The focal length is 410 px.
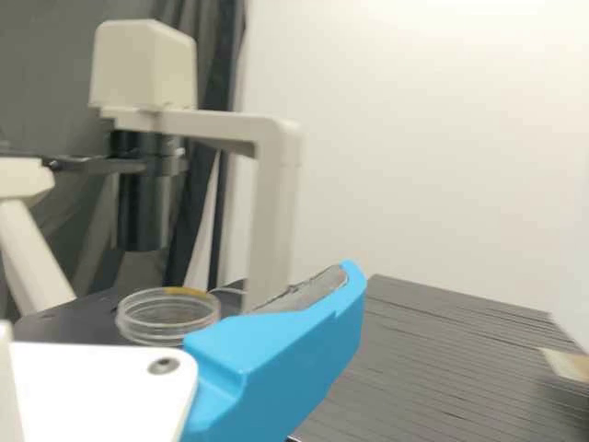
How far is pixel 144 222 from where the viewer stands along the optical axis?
0.357 metres

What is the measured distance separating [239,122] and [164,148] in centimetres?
8.1

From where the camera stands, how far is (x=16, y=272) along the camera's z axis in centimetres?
44.3

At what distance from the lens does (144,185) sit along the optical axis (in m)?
0.347

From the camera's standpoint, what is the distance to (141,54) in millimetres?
304

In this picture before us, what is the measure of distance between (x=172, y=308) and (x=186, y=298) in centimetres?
1.8

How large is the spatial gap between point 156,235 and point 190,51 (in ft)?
0.522

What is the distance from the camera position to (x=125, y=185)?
1.132 ft

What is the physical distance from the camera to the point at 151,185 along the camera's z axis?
0.349 metres

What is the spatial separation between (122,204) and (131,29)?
0.448 ft

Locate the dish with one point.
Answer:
[166,317]

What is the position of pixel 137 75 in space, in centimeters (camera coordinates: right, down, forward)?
(-11.6, -10.7, 30.9)

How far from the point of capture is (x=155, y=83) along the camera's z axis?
0.309 metres

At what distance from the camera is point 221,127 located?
0.307 m

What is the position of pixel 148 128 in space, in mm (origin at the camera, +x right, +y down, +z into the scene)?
(-113, -72, 324)
